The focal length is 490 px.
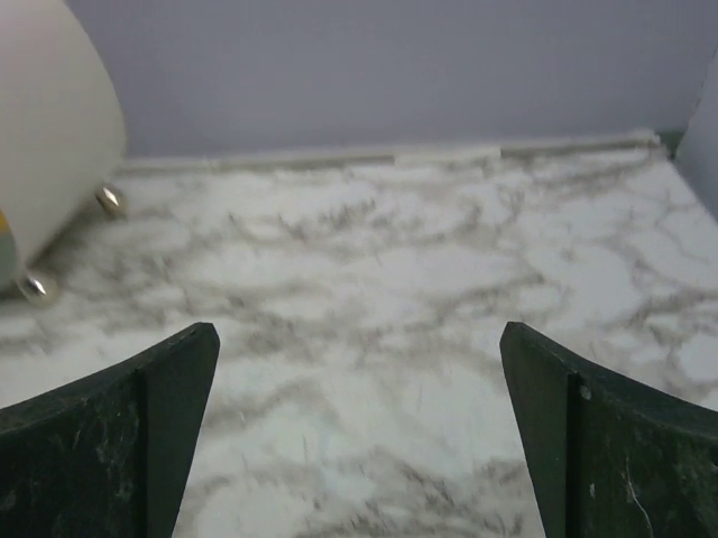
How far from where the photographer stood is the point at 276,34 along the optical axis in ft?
1.597

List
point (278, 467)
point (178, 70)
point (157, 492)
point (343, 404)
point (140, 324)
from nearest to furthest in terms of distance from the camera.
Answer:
point (157, 492) < point (278, 467) < point (343, 404) < point (140, 324) < point (178, 70)

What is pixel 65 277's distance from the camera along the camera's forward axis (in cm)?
45.3

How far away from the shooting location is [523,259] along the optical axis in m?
0.417

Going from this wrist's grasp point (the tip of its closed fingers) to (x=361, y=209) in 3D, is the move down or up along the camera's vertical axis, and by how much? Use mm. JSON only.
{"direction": "up", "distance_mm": 79}

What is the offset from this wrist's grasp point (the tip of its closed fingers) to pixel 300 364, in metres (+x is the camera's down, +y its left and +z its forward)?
(0.051, 0.042, 0.211)

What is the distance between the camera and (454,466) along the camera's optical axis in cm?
29.5

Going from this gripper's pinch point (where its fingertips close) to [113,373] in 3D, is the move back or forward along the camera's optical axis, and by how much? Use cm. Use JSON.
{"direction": "back", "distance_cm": 4.8}

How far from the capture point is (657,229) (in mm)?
430

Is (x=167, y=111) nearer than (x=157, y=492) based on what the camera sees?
No

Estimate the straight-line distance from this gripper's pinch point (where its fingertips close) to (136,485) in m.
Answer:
0.071

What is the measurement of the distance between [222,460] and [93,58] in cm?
34.0

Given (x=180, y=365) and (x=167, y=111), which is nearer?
(x=180, y=365)

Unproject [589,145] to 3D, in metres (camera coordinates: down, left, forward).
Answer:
(-0.140, -0.261, 0.537)

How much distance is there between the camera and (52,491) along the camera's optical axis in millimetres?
75

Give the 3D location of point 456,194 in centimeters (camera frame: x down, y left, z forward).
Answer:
(-7.6, -9.9, 49.1)

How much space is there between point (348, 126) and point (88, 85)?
25.9 centimetres

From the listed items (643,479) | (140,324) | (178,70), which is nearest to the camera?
(643,479)

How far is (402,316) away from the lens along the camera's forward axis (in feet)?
1.260

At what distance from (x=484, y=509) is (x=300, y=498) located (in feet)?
0.356

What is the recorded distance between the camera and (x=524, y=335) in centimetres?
12.7

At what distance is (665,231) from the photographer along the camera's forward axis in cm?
42.5

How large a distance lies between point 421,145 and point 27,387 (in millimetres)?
442

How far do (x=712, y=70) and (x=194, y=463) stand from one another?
2.020 ft

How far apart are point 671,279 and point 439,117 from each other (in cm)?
29.2

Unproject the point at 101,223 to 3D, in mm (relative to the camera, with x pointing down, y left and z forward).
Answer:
(-47, 264, 508)

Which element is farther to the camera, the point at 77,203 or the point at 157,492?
the point at 77,203
